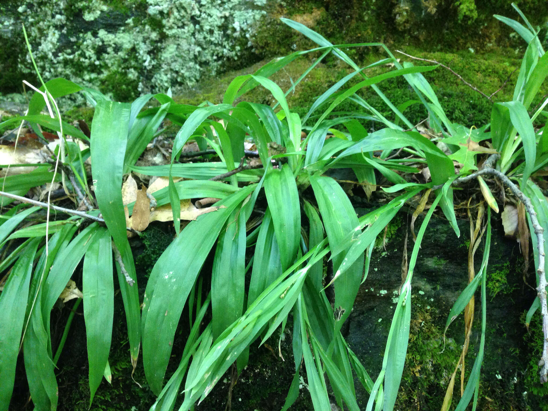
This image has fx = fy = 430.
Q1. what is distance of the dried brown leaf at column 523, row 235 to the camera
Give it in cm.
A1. About 44.8 centimeters from the camera.

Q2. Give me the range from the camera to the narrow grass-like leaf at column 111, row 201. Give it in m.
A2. Somewhere near 0.377 meters.

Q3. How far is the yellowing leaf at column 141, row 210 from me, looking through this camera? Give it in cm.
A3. It's about 43.9 centimeters away.

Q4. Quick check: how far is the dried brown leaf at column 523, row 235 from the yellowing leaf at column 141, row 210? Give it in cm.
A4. Best guess: 39.8 centimeters.

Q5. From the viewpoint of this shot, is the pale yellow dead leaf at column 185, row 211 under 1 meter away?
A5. yes

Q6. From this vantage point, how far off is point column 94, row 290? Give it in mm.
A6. Point column 94, row 290 sits about 395 millimeters away.

